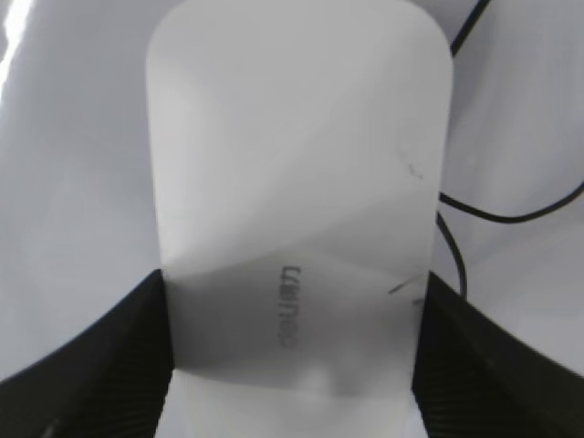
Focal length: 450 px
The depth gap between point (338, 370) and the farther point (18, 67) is 3cm.
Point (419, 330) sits 10cm from the camera.
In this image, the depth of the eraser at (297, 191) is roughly 10cm.
